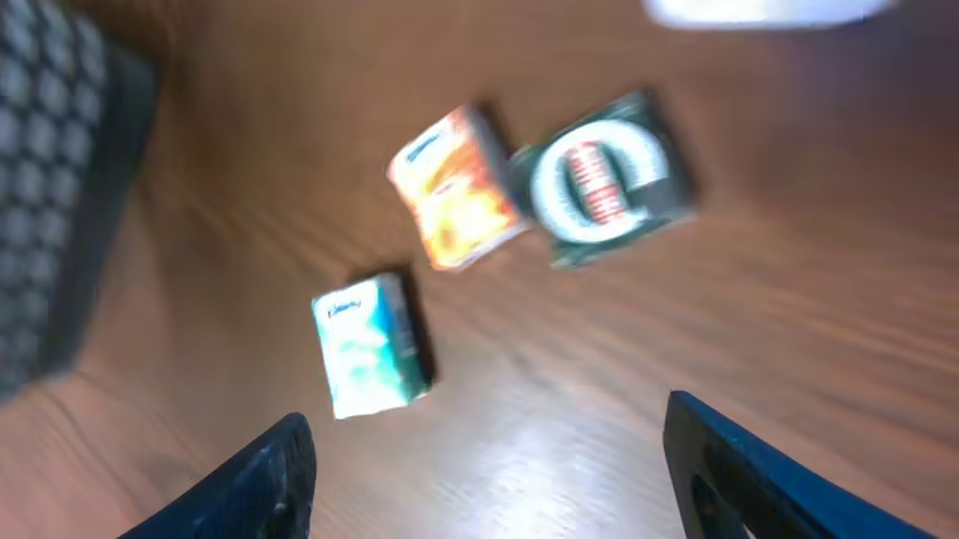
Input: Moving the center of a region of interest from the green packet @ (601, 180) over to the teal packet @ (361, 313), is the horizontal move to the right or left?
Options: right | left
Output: left
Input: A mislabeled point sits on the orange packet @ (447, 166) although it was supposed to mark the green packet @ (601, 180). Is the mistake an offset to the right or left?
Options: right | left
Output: left
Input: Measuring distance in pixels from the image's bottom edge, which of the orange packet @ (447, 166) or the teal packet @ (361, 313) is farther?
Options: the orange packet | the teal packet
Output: the orange packet
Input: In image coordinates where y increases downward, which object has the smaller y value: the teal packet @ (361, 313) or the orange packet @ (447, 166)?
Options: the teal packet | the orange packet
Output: the orange packet
